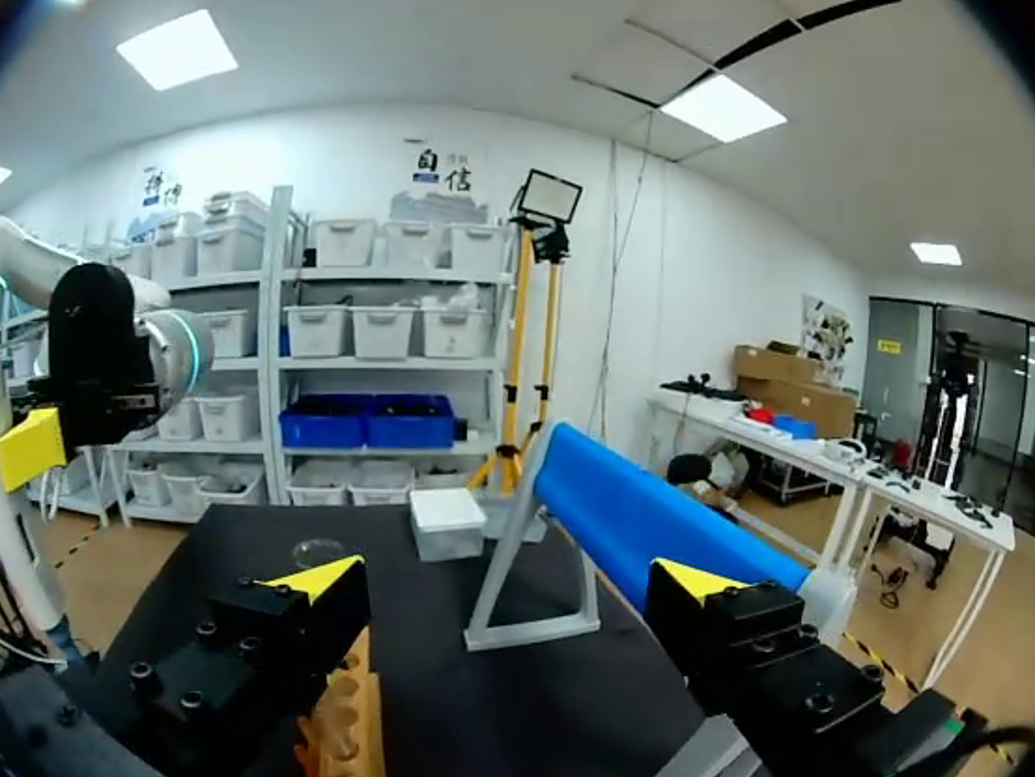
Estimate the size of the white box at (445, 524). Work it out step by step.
Physical span ≈ 11.0 cm
Opposite edges: (412, 526), (485, 523)
Span in pixels = √((485 - 412)² + (526 - 523)²) = 73 px
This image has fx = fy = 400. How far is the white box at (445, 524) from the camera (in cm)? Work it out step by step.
Depth = focal length · physical span / span in pixels = 400 · 11.0 / 73 = 60.3 cm
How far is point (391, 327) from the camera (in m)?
1.638
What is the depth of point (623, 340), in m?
2.648
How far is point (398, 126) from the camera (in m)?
1.887
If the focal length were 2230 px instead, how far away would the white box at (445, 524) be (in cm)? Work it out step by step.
Depth = focal length · physical span / span in pixels = 2230 · 11.0 / 73 = 336.0 cm
